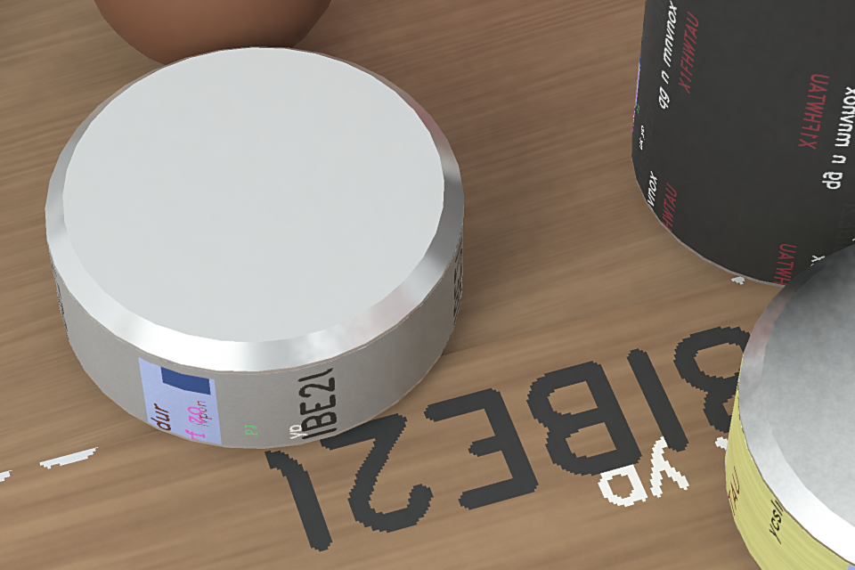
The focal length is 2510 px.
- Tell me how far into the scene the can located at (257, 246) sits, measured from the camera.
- 49.7cm
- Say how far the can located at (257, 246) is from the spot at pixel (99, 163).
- 3.9cm
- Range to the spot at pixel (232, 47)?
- 54.3cm
